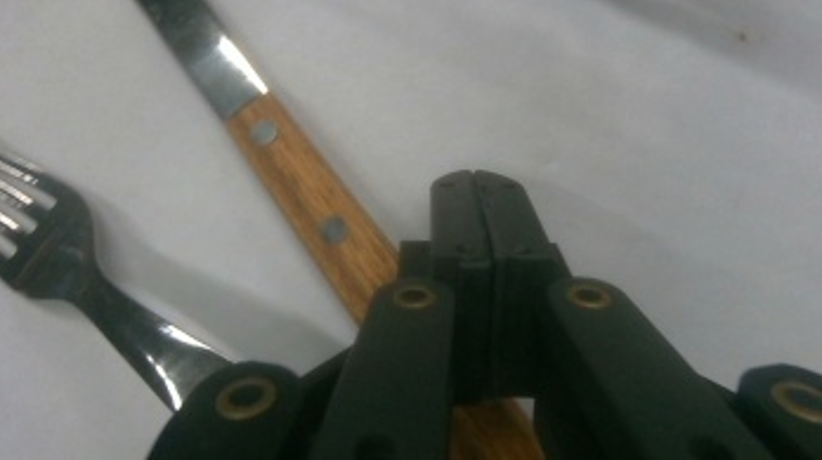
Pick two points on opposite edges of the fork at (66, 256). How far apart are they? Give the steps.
Real span ≈ 2.1 cm
Endpoints: (35, 298), (94, 219)
Span in pixels = √((94 - 35)² + (298 - 219)²) = 99 px
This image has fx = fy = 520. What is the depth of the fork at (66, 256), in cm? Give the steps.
Distance = focal length · real span / span in pixels = 520 · 2.1 / 99 = 11.0 cm
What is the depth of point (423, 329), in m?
0.06
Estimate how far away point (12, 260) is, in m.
0.11
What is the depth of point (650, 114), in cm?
12.1
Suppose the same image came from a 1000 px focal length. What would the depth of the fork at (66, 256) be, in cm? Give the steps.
Distance = focal length · real span / span in pixels = 1000 · 2.1 / 99 = 21.2 cm
